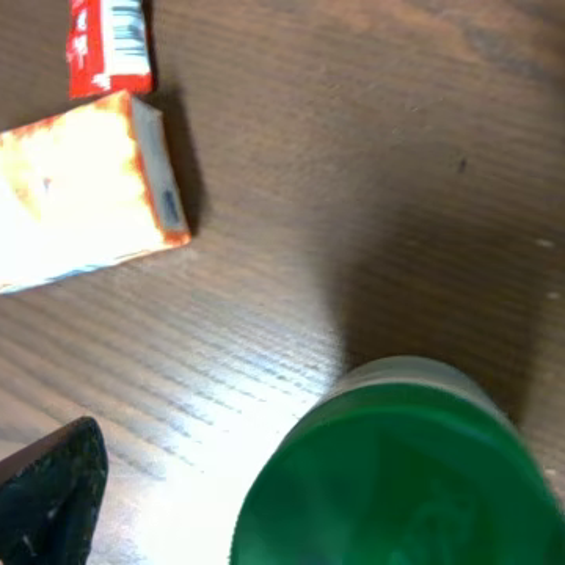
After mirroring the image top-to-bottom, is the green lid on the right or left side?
right
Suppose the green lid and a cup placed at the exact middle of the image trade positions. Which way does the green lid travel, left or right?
left
